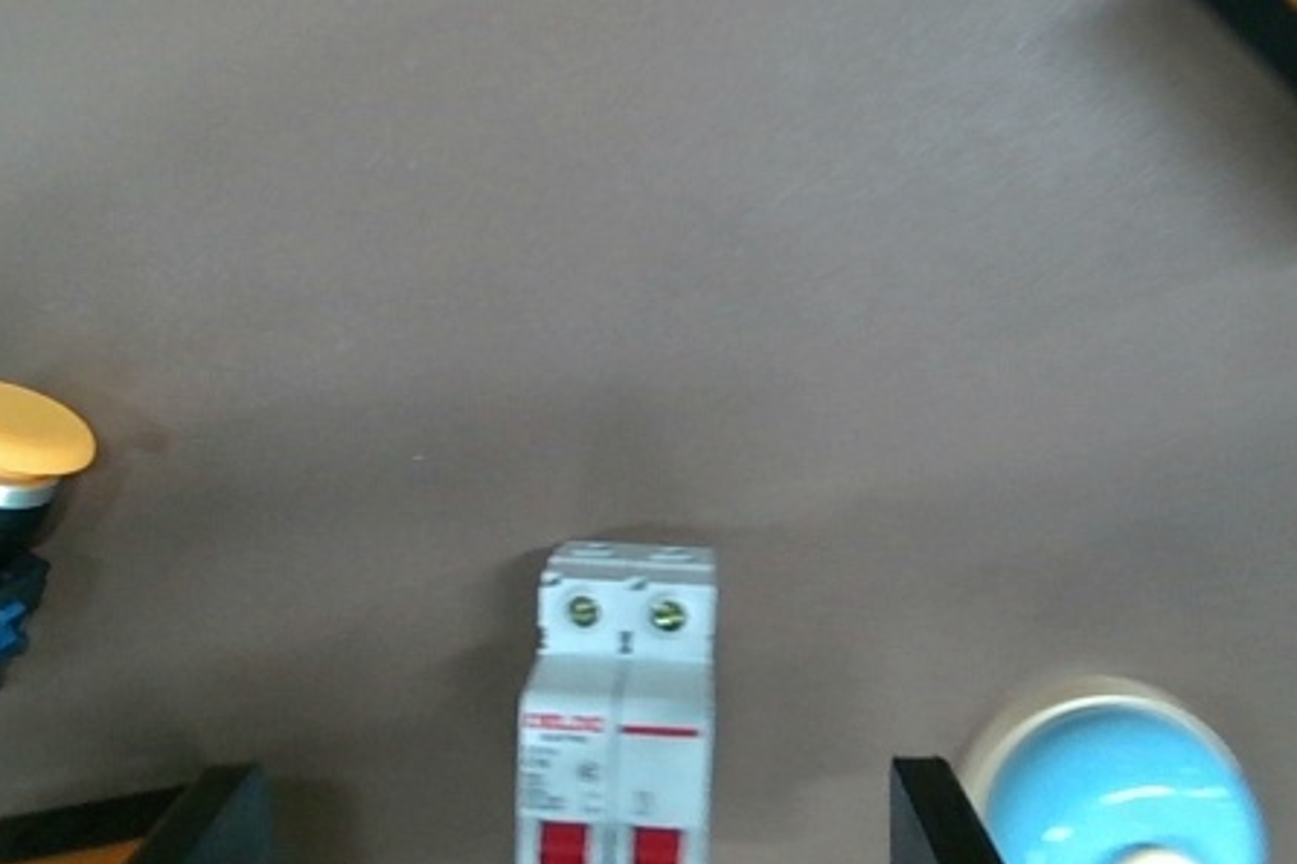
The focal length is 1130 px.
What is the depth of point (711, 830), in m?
0.279
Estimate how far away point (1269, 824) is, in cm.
27.2
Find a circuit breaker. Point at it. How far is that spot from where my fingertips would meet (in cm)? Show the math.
Where the fingertips would meet: pixel (578, 786), depth ≈ 16.4 cm
Circuit breaker: pixel (617, 737), depth ≈ 21.2 cm
Forward = object depth - fingertip depth = 21.2 - 16.4 = 4.8 cm
Right of the fingertips ≈ 0.4 cm
Down from the fingertips ≈ 0.8 cm
Distance = √(forward² + right² + down²) = √(4.8² + 0.4² + 0.8²) = 4.9 cm
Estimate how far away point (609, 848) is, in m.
0.212
